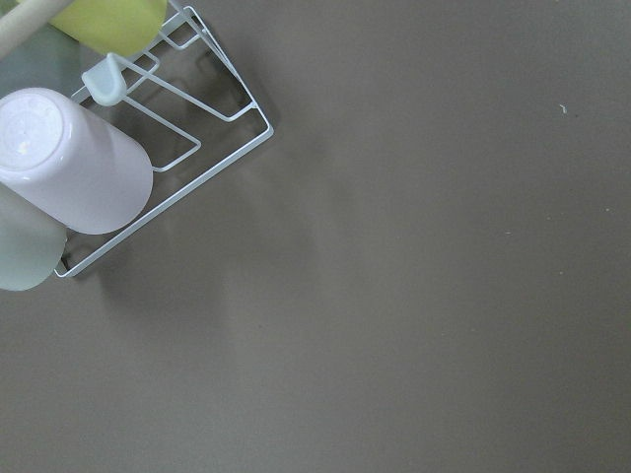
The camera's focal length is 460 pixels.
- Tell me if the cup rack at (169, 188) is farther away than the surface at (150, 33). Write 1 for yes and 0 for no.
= 1
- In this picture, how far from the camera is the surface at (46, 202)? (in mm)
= 264
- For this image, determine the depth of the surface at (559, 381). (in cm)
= 35.1
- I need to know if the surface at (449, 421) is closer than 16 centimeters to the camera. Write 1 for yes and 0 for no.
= 0
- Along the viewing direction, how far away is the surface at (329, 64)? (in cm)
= 38.3
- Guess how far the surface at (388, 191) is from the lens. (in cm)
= 37.4
